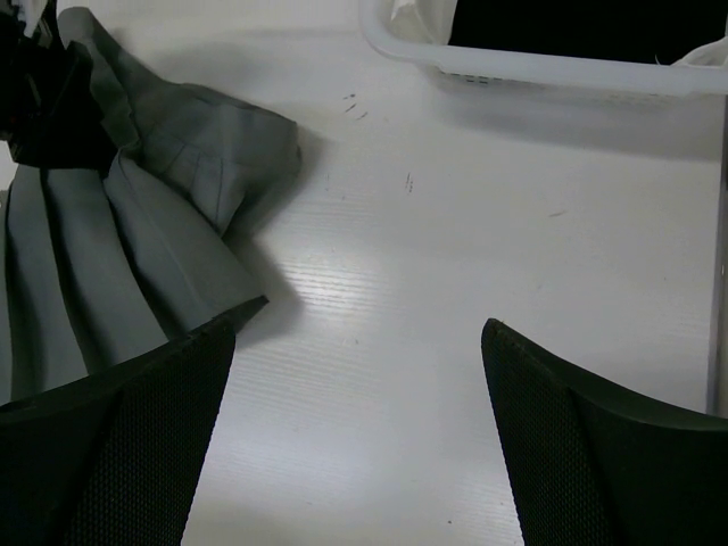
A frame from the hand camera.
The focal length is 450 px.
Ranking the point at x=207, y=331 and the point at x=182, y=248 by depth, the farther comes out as the point at x=182, y=248.
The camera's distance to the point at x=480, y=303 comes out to 35.5 centimetres.
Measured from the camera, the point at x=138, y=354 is 37.7 centimetres away.
